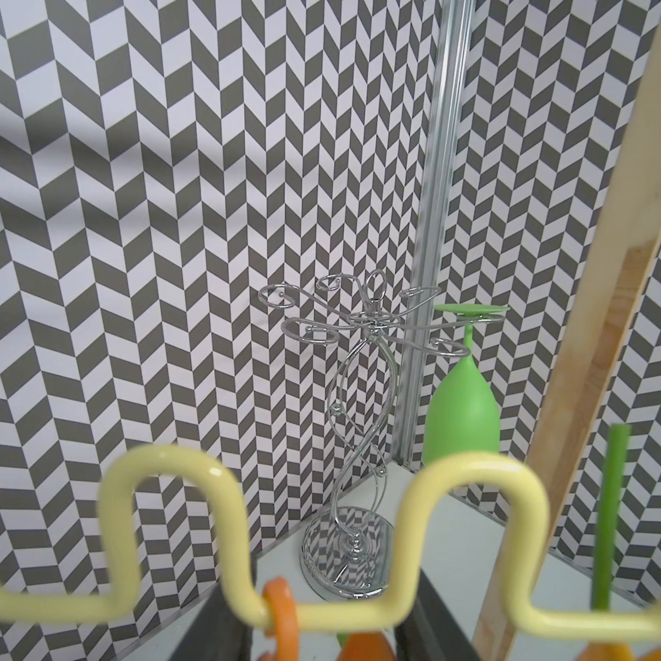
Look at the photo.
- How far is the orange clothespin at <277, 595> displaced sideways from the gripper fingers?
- Left by 0.2 inches.
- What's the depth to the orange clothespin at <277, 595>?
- 2.8 inches.
